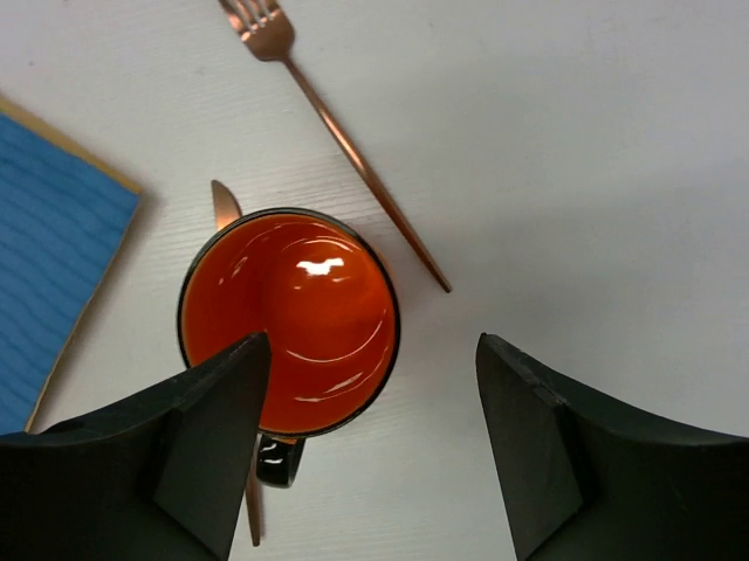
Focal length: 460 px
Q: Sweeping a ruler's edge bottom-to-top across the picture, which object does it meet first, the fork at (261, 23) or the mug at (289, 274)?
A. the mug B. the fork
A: A
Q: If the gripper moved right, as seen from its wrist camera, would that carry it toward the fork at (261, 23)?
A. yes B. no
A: B
